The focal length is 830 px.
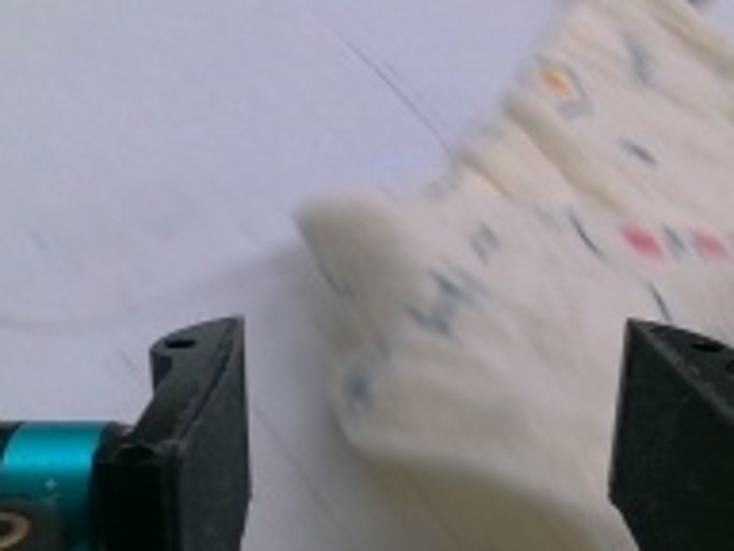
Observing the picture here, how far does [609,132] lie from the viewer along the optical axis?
0.28 metres

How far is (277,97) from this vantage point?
248 mm

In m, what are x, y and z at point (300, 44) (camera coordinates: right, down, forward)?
(-0.021, -0.073, 0.270)

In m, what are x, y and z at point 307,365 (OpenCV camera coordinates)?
(-0.013, 0.020, 0.184)

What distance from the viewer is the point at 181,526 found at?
0.235ft

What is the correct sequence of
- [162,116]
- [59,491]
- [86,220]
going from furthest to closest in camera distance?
[162,116]
[86,220]
[59,491]

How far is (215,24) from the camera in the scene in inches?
10.43

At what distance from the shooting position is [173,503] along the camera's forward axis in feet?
0.23

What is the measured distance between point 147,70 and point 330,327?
100mm

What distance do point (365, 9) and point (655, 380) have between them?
0.748ft

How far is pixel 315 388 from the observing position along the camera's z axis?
0.18 m

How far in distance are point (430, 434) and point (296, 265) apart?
0.06 m

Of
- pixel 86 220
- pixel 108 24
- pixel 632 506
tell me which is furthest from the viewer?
pixel 108 24

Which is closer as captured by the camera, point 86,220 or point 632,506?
point 632,506

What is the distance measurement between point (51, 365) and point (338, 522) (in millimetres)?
66

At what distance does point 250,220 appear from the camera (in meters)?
0.21

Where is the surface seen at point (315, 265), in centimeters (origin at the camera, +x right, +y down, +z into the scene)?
(-1.3, -0.2, 20.6)

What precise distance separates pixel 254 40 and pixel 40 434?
0.20 metres

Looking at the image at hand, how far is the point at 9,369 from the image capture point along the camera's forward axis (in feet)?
0.54

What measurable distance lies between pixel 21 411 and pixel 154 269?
0.153ft

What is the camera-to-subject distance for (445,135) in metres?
0.26

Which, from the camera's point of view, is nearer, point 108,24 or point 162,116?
point 162,116

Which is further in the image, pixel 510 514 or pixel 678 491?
pixel 510 514
